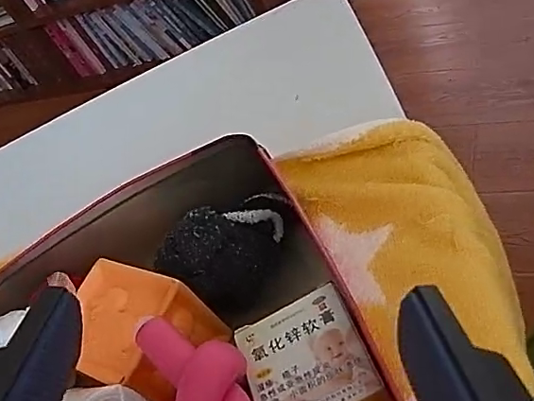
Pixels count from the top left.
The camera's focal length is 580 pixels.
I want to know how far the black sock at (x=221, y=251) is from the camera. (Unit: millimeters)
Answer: 254 mm
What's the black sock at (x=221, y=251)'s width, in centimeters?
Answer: 5.1 cm
